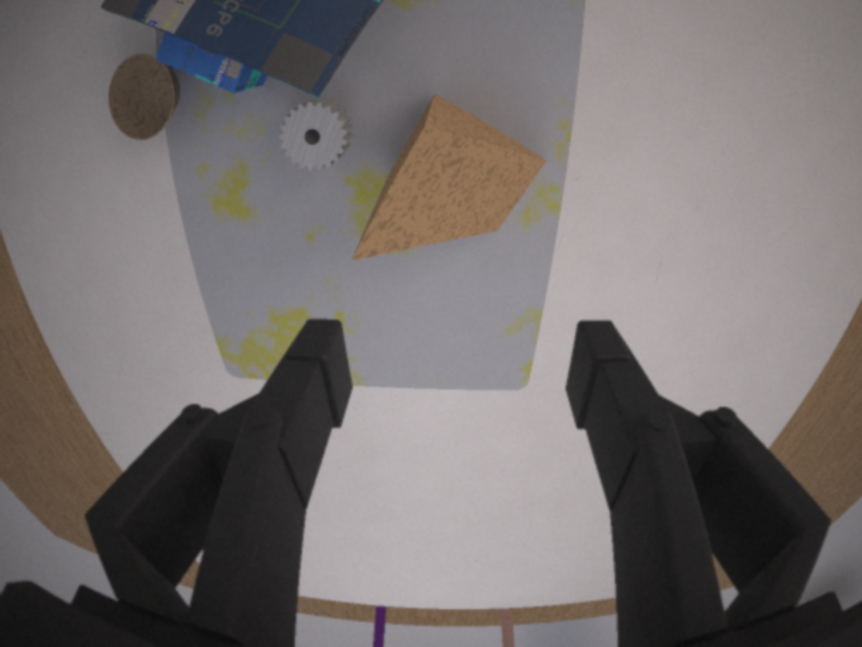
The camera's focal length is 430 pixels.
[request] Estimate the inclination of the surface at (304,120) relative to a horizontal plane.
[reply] 0 degrees
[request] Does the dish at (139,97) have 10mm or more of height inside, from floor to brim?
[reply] yep
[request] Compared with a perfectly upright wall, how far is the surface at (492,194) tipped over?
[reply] 34 degrees
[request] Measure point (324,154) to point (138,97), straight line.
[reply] 150mm
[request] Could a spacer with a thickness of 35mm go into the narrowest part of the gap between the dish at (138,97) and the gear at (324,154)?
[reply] yep
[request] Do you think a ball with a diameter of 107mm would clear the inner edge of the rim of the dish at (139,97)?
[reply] nope
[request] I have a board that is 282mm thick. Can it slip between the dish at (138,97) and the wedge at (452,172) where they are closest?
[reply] nope
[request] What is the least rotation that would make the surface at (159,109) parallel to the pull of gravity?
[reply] 90 degrees
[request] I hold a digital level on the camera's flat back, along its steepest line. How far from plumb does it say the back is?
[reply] 54 degrees
